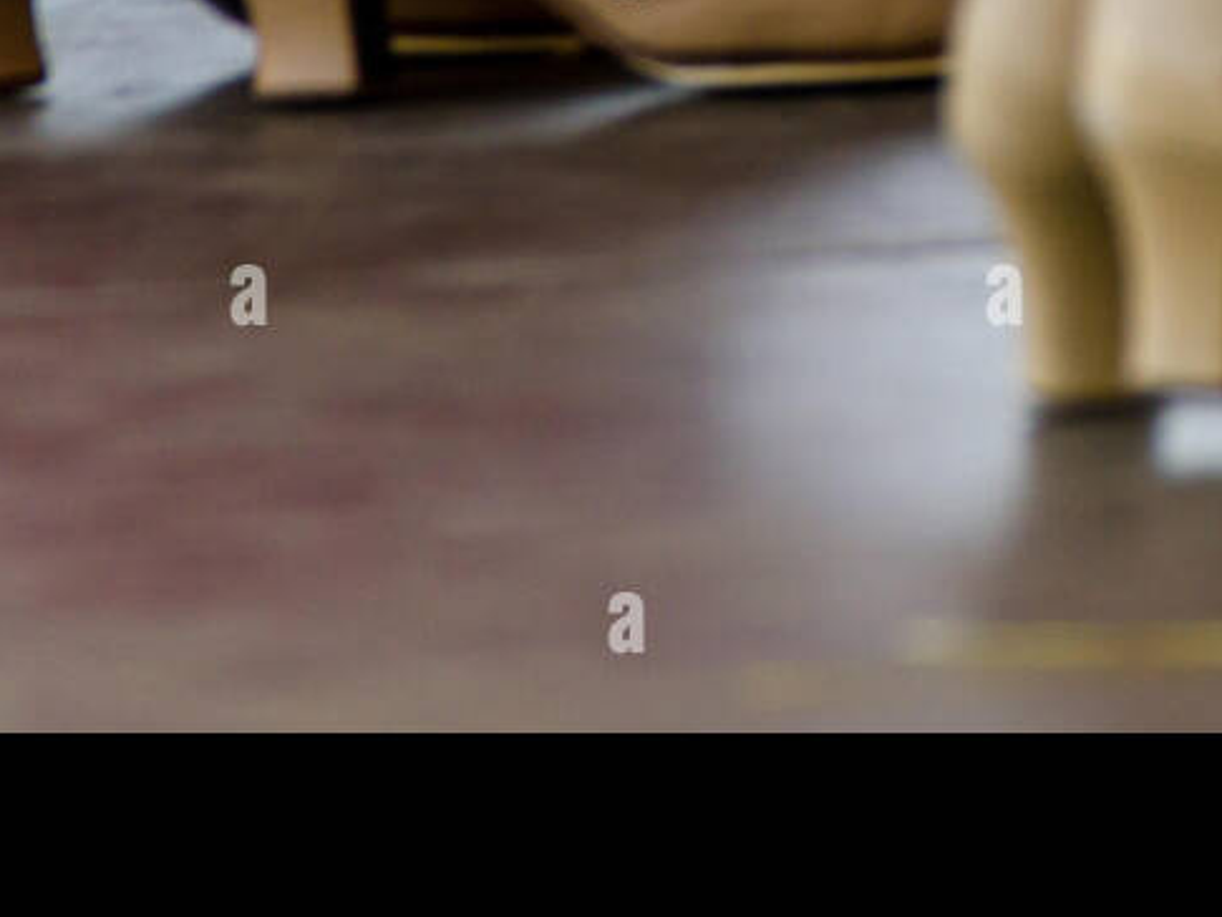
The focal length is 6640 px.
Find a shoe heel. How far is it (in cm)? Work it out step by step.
Pixel: (1064, 288)
Edge pixels: (1044, 182), (1087, 401)
Span in the image = √((1087 - 1044)² + (401 - 182)²) = 223 px
Actual span ≈ 5.3 cm
Distance from the camera = focal length × actual span / span in the image = 6640 × 5.3 / 223 = 157.8 cm
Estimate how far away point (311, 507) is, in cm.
153.5
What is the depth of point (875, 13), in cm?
188.8
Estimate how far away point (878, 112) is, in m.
1.875
